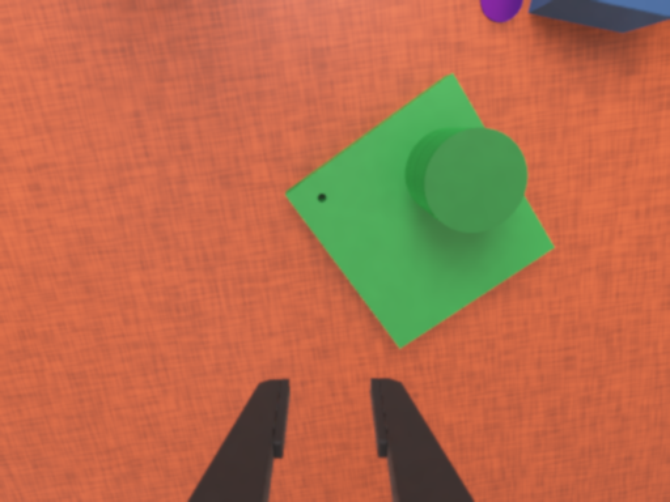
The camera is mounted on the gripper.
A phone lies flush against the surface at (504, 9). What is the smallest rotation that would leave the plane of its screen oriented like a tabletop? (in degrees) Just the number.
0
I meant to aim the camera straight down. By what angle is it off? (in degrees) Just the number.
16
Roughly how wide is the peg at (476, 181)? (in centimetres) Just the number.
5.0
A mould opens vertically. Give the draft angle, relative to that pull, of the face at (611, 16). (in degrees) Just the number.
0
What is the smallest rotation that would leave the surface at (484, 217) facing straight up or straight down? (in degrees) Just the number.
0
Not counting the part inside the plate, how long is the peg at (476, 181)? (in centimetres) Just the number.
4.6
